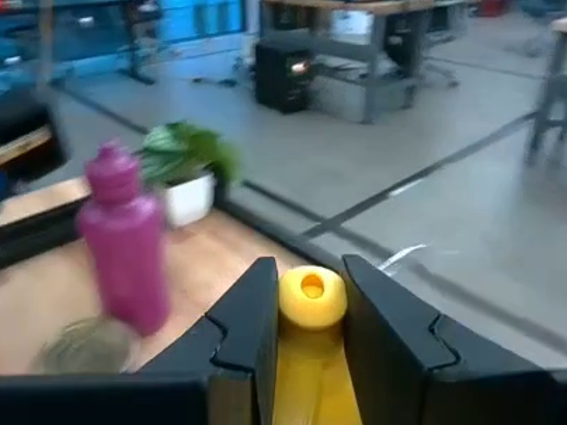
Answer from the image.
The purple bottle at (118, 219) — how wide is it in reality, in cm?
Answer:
6.7 centimeters
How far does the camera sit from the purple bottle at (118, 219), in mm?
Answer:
401 millimeters
